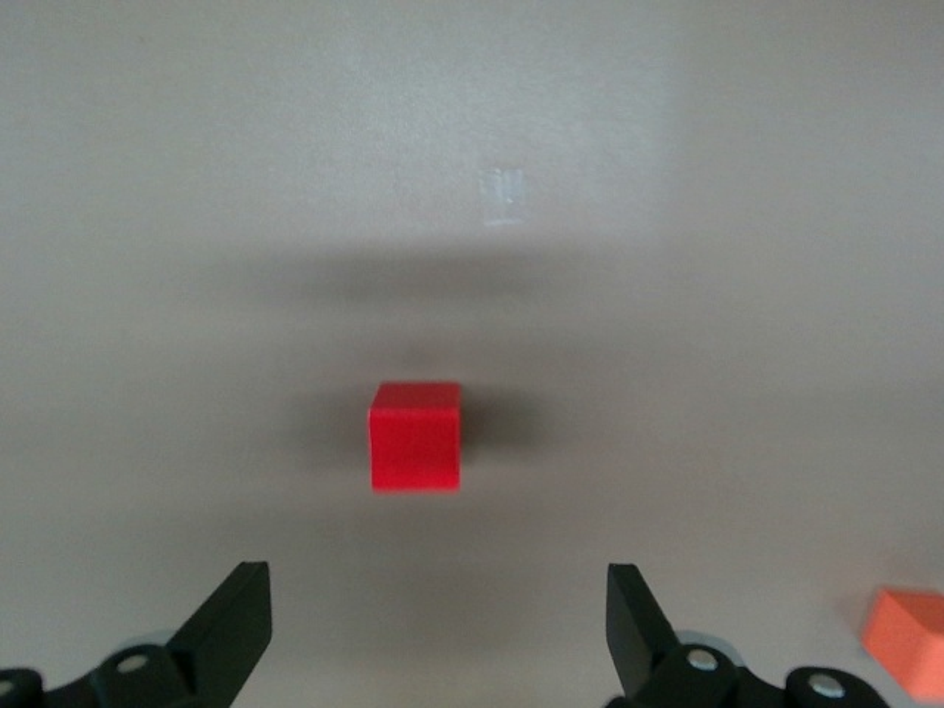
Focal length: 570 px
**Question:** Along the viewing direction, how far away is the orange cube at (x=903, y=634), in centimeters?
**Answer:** about 39.2 cm

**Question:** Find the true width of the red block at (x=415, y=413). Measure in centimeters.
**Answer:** about 4.8 cm

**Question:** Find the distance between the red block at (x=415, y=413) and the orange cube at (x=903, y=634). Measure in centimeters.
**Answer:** about 37.5 cm

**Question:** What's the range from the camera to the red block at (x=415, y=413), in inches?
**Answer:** about 12.1 in

